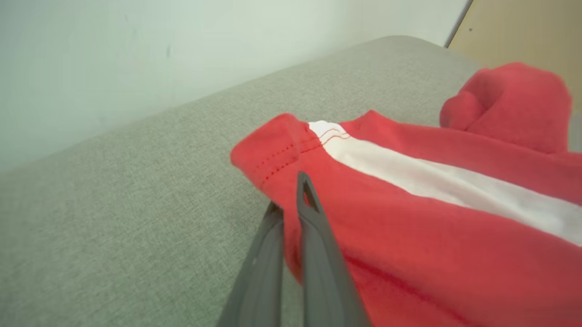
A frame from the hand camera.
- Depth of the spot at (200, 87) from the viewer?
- 388 millimetres
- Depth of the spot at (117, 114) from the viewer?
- 326 millimetres
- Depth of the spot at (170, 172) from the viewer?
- 167 millimetres
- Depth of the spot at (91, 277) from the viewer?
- 115 millimetres
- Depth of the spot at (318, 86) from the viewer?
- 280 millimetres
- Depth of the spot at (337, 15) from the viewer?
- 493 millimetres
